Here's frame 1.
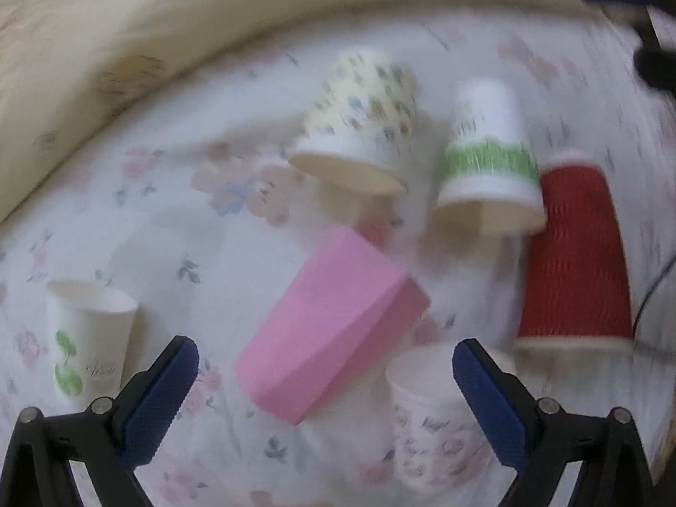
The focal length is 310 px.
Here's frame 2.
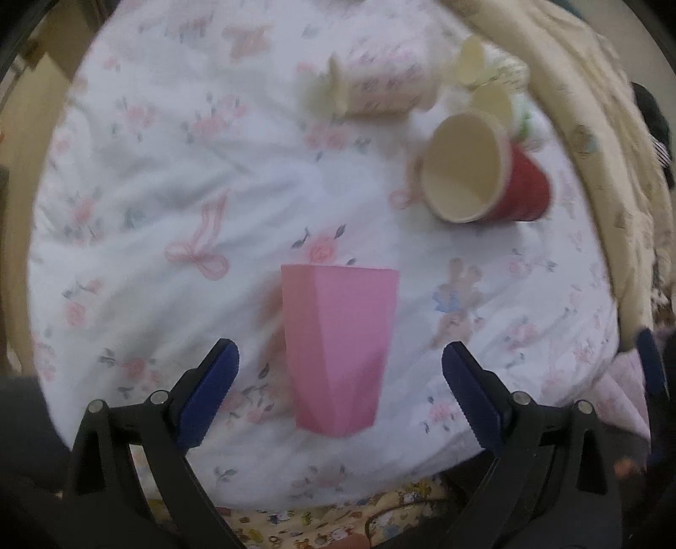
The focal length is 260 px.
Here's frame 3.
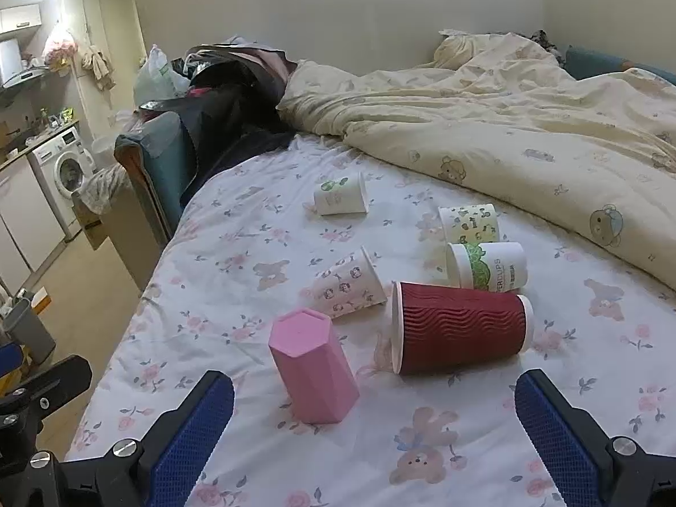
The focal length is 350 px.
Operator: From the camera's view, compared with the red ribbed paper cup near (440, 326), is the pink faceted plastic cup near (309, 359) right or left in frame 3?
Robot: left
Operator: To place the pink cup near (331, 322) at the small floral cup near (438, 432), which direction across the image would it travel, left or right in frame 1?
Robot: right
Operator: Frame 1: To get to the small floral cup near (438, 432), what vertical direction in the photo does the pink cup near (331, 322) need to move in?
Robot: down
